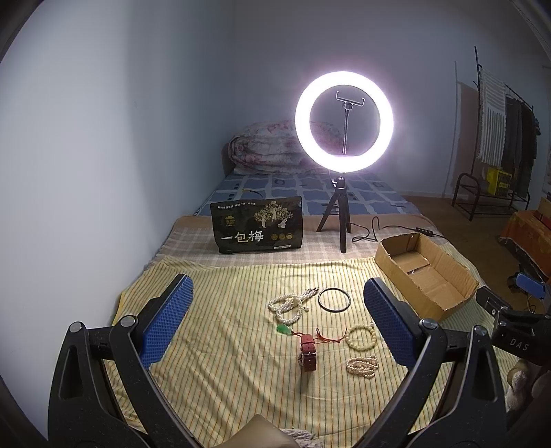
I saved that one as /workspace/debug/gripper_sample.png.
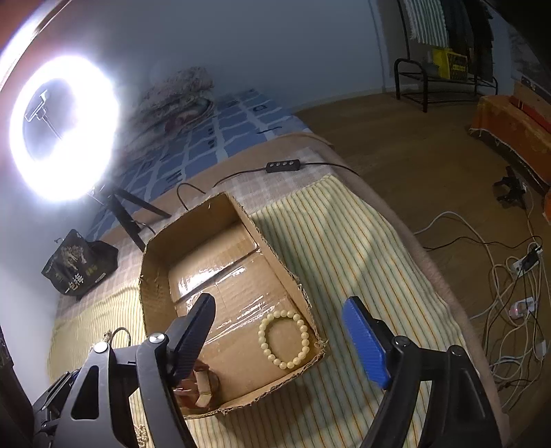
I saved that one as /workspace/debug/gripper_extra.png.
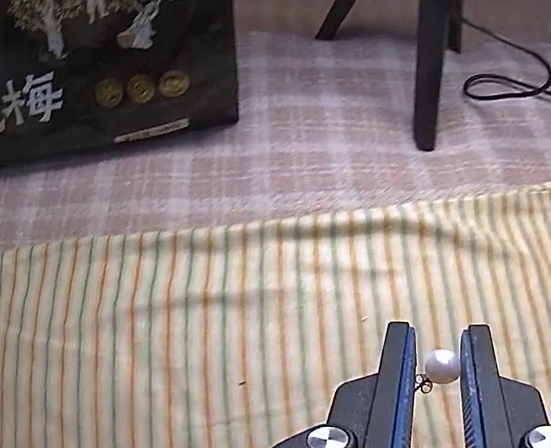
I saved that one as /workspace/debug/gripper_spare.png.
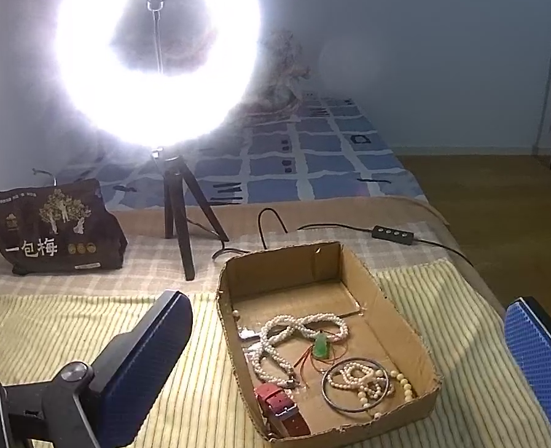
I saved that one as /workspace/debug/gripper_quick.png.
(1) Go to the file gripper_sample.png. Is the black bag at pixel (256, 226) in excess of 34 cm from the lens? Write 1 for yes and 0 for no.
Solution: 1
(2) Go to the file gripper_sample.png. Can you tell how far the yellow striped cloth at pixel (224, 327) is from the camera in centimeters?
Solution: 35.3 cm
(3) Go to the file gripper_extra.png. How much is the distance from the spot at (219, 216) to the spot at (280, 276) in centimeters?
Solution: 14.7 cm
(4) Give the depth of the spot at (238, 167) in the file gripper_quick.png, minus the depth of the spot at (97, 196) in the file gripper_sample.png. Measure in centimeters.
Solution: 63.9 cm
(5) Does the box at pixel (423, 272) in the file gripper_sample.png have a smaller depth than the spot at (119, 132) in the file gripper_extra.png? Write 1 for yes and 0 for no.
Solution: 1
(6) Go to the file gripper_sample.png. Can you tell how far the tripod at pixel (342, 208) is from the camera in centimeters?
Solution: 56.8 cm
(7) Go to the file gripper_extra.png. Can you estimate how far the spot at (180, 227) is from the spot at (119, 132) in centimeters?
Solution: 97.6 cm
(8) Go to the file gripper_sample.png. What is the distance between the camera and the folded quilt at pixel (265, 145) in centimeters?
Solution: 123.0 cm
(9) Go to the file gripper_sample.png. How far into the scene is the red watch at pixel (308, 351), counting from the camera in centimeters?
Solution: 26.5 cm
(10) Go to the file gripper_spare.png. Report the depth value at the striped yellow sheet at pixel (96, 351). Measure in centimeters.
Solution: 24.3 cm
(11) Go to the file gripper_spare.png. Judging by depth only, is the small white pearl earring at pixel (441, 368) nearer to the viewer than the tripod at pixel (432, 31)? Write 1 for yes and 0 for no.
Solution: 1
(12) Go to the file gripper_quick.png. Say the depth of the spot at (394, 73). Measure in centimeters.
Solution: 165.7 cm
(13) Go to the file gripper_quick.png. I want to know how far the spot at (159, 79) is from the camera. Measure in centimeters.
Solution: 46.9 cm
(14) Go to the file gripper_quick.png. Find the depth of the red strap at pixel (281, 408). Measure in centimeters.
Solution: 29.6 cm
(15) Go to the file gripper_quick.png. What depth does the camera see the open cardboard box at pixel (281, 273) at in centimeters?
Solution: 50.9 cm
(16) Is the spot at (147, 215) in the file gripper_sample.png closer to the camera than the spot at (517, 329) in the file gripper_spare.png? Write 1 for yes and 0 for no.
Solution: 0
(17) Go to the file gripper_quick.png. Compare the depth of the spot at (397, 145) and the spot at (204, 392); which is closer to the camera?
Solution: the spot at (204, 392)
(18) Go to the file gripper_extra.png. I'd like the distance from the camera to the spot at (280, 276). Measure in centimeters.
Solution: 24.5 cm
